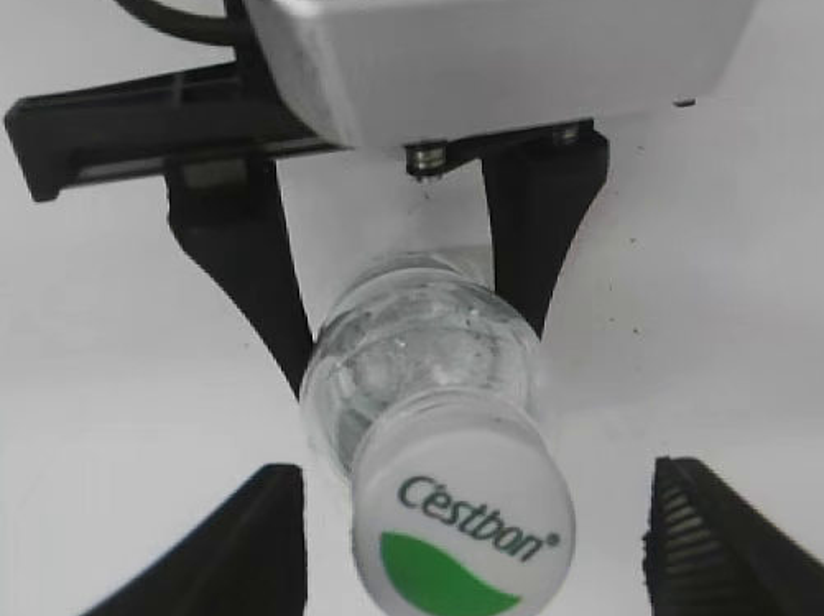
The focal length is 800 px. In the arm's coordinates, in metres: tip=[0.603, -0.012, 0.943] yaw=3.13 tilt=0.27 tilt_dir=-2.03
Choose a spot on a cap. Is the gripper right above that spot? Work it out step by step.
Cap: pixel (462, 531)
Going straight down, the gripper lands at: (482, 521)
Error right in the picture ~ -0.004 m
Error up in the picture ~ 0.003 m
Picture right, in the arm's axes = (cos(yaw), sin(yaw)) = (cos(3.13), sin(3.13)) = (-1.000, 0.012)
Picture up, in the arm's axes = (-sin(yaw), cos(yaw)) = (-0.012, -1.000)
Move = error right * picture right + error up * picture up = -0.004 * (-1.000, 0.012) + 0.003 * (-0.012, -1.000) = (0.004, -0.003) m
Goal = tip + move = (0.603, -0.012) + (0.004, -0.003) = (0.607, -0.015) m
Length of the move = sqrt(0.004**2 + (-0.003)**2) = 0.005 m
Lined up (within 0.02 m)? 0.005 < 0.02, so yes
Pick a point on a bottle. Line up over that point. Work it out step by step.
Bottle: pixel (459, 480)
Going straight down, the gripper lands at: (482, 521)
Error right in the picture ~ -0.004 m
Error up in the picture ~ 0.010 m
Picture right, in the arm's axes = (cos(yaw), sin(yaw)) = (cos(3.13), sin(3.13)) = (-1.000, 0.012)
Picture up, in the arm's axes = (-sin(yaw), cos(yaw)) = (-0.012, -1.000)
Move = error right * picture right + error up * picture up = -0.004 * (-1.000, 0.012) + 0.010 * (-0.012, -1.000) = (0.004, -0.010) m
Goal = tip + move = (0.603, -0.012) + (0.004, -0.010) = (0.607, -0.022) m
Length of the move = sqrt(0.004**2 + (-0.010)**2) = 0.011 m
Lined up already (within 0.02 m)? 0.011 < 0.02, so yes
